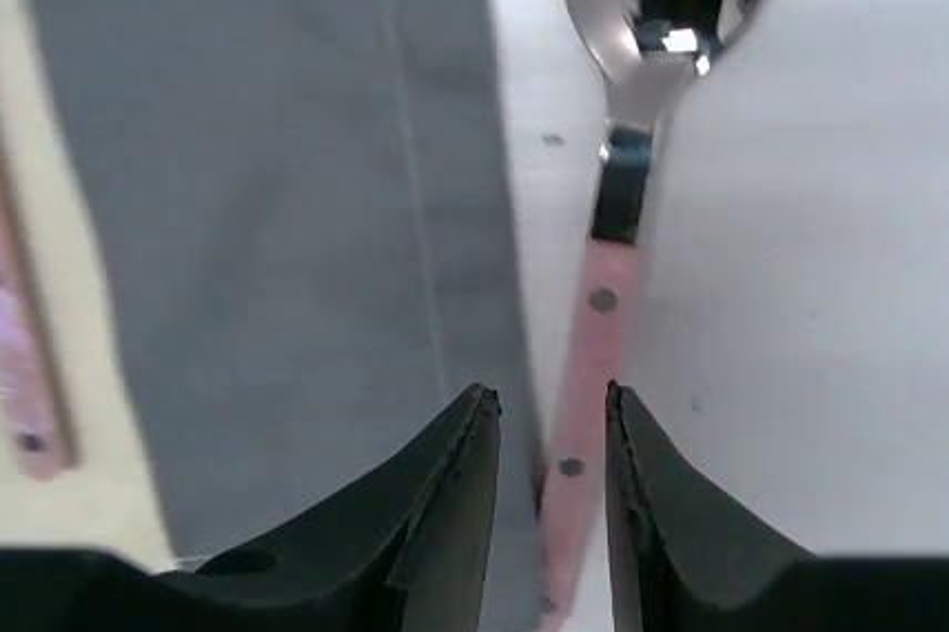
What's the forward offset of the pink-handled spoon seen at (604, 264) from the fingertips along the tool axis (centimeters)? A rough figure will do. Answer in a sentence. The pink-handled spoon seen at (604, 264) lies ahead of the gripper tips, along the gripper axis, by 5 cm.
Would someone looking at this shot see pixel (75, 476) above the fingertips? No.
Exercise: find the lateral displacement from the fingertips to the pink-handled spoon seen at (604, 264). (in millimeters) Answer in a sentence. Lining my fingers up with the pink-handled spoon seen at (604, 264) takes a sideways move of 10 mm right.
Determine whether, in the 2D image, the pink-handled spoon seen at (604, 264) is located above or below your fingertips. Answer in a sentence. In the 2D image, the pink-handled spoon seen at (604, 264) is above the fingertips.
